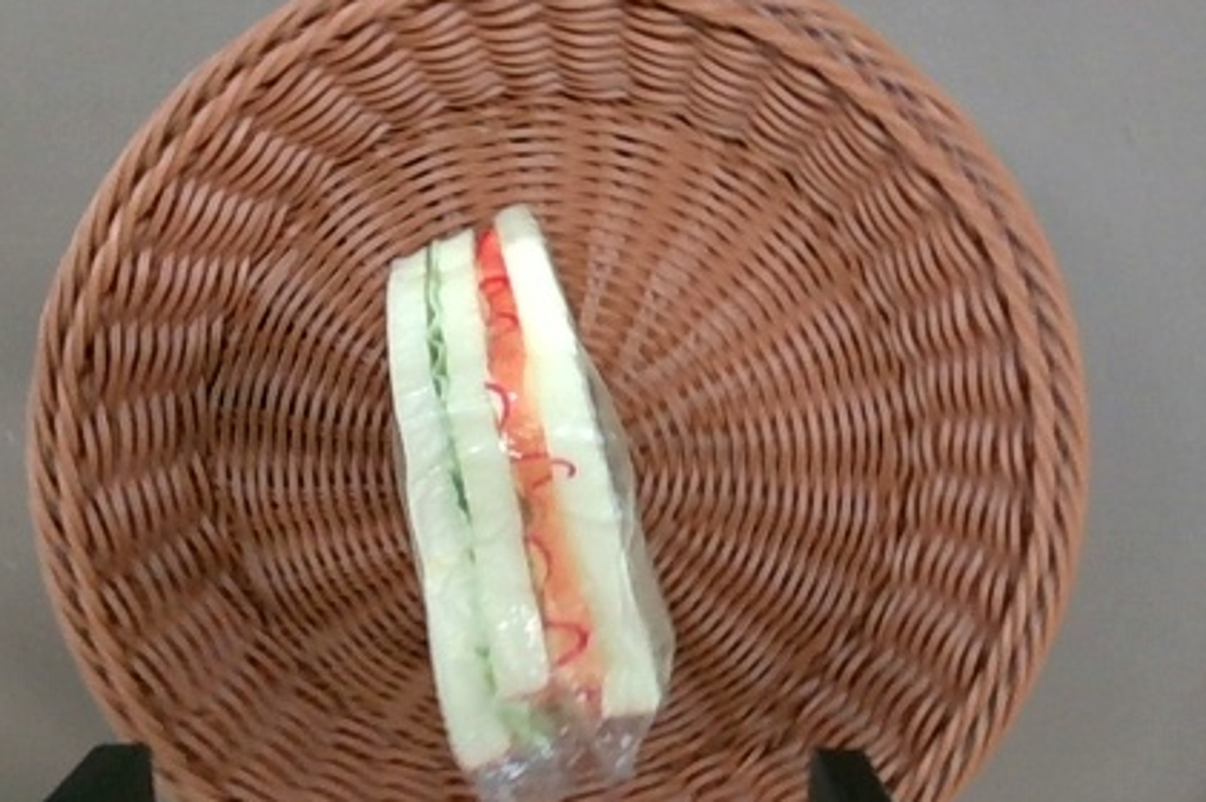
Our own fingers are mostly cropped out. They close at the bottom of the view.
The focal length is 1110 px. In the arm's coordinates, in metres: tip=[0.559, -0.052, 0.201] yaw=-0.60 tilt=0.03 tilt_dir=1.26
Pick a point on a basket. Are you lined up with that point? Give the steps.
Basket: pixel (852, 224)
Going straight down, the gripper lands at: (518, 595)
Gap right in the image ≈ 0.096 m
Gap up in the image ≈ 0.084 m
Image right, in the arm's axes = (cos(yaw), sin(yaw)) = (cos(-0.60), sin(-0.60)) = (0.825, -0.565)
Image up, in the arm's axes = (-sin(yaw), cos(yaw)) = (0.565, 0.825)
Move = gap right · image right + gap up · image up = 0.096 · (0.825, -0.565) + 0.084 · (0.565, 0.825) = (0.127, 0.015) m
Target = tip + move = (0.559, -0.052) + (0.127, 0.015) = (0.686, -0.037) m
Length of the move = √(0.127² + 0.015²) = 0.128 m
Lined up (within 0.02 m)? 0.128 ≥ 0.02, so no
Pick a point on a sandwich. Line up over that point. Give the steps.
Sandwich: pixel (514, 519)
Going straight down, the gripper lands at: (518, 595)
Gap right in the image ≈ -0.002 m
Gap up in the image ≈ 0.015 m
Image right, in the arm's axes = (cos(yaw), sin(yaw)) = (cos(-0.60), sin(-0.60)) = (0.825, -0.565)
Image up, in the arm's axes = (-sin(yaw), cos(yaw)) = (0.565, 0.825)
Move = gap right · image right + gap up · image up = -0.002 · (0.825, -0.565) + 0.015 · (0.565, 0.825) = (0.007, 0.014) m
Target = tip + move = (0.559, -0.052) + (0.007, 0.014) = (0.566, -0.038) m
Length of the move = √(0.007² + 0.014²) = 0.016 m
Lined up before the move (within 0.02 m)? 0.016 < 0.02, so yes
